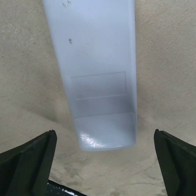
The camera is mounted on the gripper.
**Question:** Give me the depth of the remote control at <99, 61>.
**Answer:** Estimated at 11.9 cm.

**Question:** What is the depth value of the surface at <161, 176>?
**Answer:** Roughly 20.6 cm from the viewpoint.

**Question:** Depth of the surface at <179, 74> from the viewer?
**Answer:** 14.1 cm, roughly.

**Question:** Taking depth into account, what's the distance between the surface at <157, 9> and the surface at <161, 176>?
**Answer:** 18.1 cm

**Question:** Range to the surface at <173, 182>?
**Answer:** The surface at <173, 182> sits about 10.3 cm away.

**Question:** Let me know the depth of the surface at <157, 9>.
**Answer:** About 11.8 cm from the camera.

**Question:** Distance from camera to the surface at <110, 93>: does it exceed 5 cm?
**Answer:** Yes.

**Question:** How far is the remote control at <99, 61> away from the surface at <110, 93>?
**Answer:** About 2.6 cm apart.

